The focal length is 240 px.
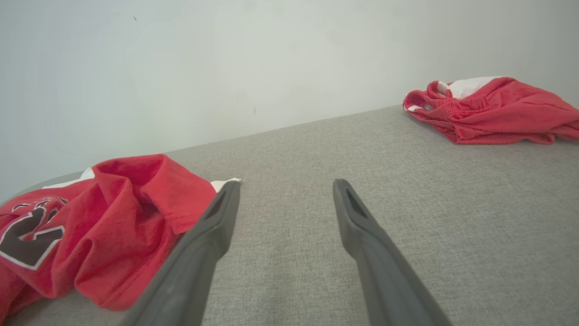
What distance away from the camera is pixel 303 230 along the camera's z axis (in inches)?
7.79

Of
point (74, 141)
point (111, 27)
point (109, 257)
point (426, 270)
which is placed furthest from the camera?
point (74, 141)

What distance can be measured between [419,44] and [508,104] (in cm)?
32.6

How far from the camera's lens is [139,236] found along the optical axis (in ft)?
0.607

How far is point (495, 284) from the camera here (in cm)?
13.2

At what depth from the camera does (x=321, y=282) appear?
0.158 metres

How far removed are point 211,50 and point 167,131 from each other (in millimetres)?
240

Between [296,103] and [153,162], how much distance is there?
0.403m

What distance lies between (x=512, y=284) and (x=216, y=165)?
1.077 ft

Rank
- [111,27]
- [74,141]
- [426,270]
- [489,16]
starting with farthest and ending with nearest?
[74,141]
[111,27]
[489,16]
[426,270]

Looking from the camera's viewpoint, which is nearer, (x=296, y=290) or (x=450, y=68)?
(x=296, y=290)

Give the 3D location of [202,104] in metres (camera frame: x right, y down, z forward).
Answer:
(-0.214, -0.142, 0.586)

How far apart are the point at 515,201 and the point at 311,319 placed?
18.7cm

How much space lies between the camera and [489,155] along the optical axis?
0.232 m

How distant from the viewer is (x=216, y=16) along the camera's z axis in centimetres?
50.3

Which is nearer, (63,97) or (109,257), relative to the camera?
(109,257)

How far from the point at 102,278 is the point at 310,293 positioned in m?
0.158

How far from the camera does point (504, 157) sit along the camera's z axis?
22.4 centimetres

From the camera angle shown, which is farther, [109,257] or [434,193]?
[434,193]

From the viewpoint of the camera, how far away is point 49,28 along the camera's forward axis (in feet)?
1.707

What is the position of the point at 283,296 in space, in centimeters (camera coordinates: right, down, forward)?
(-0.4, 9.3, 15.5)

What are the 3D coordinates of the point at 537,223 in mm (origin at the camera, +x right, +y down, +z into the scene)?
(184, 44, 158)

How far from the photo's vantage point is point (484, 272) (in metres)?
0.139
